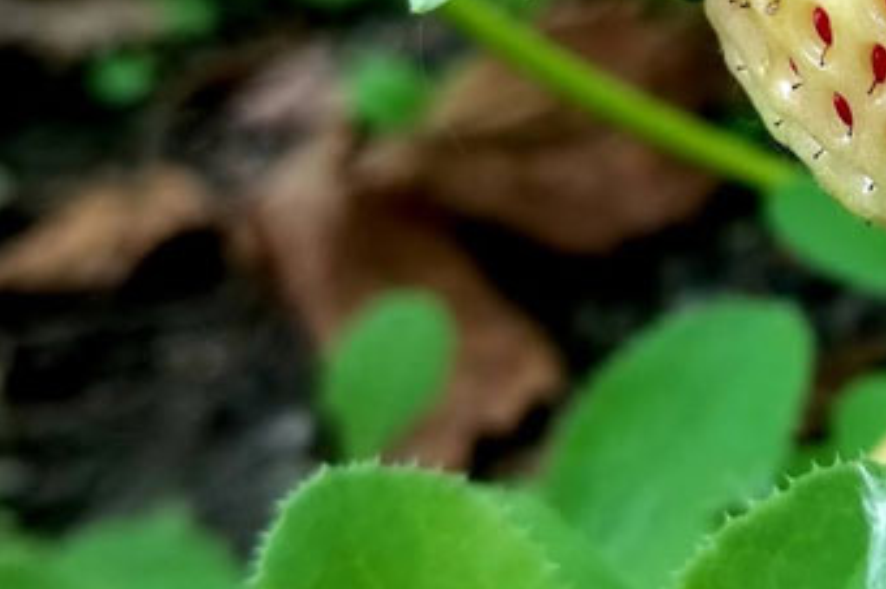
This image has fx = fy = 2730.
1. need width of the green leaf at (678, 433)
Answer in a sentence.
My estimate is 1.3 centimetres.
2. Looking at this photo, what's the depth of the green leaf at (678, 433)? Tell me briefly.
17.6 centimetres.
